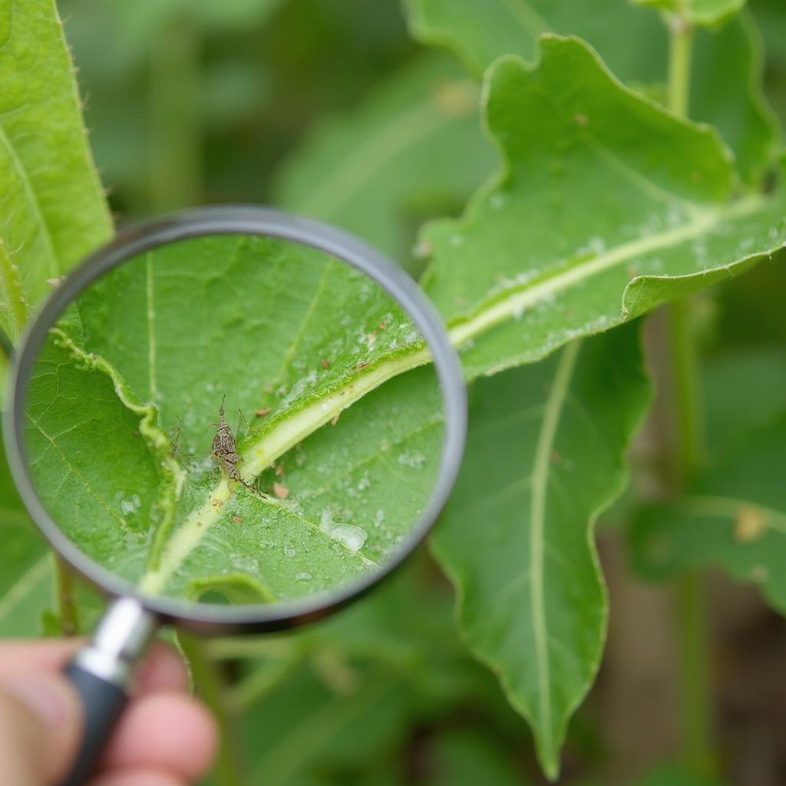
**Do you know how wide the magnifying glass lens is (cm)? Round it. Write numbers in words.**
seven centimetres

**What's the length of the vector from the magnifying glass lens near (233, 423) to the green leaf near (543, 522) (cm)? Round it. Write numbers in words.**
six centimetres

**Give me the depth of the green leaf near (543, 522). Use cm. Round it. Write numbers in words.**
twenty-eight centimetres

